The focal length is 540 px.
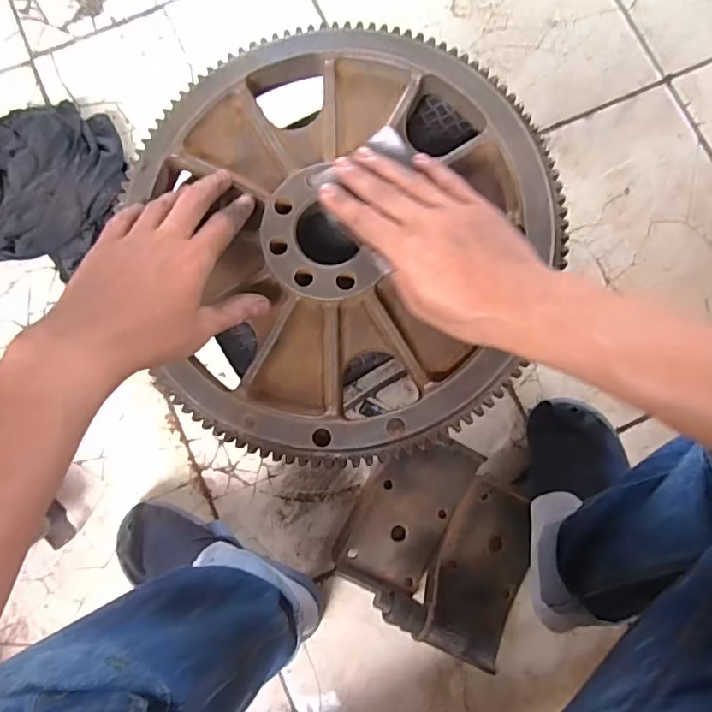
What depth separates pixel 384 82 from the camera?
390 millimetres

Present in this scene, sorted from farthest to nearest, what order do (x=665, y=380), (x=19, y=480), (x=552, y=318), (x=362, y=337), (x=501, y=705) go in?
(x=501, y=705)
(x=362, y=337)
(x=552, y=318)
(x=665, y=380)
(x=19, y=480)

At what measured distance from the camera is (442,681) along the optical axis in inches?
24.88

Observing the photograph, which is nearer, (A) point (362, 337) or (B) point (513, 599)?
(A) point (362, 337)

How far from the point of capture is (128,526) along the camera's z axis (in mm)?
613

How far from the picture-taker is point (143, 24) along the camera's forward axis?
76.7 centimetres

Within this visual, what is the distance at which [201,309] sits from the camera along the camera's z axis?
33.3 centimetres

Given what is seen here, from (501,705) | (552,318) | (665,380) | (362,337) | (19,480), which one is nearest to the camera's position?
(19,480)

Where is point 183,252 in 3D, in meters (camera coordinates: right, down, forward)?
(-0.102, -0.061, 0.320)

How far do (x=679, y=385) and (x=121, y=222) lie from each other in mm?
333

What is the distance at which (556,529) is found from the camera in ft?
1.773

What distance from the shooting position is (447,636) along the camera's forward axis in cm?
59.7

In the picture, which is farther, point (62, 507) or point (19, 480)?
point (62, 507)

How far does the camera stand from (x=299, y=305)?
378mm

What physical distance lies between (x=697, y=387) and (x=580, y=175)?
575 millimetres

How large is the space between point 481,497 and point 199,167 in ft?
1.567

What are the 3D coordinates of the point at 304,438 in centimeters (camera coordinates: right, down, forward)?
(-3.5, 5.5, 36.0)

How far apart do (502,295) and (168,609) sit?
0.334m

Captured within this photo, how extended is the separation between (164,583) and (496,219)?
36.9 cm

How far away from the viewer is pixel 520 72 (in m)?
0.749

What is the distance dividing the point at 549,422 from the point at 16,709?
561 mm

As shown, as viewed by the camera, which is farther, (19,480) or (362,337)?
(362,337)

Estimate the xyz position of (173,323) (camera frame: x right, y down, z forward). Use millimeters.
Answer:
(-106, -19, 311)
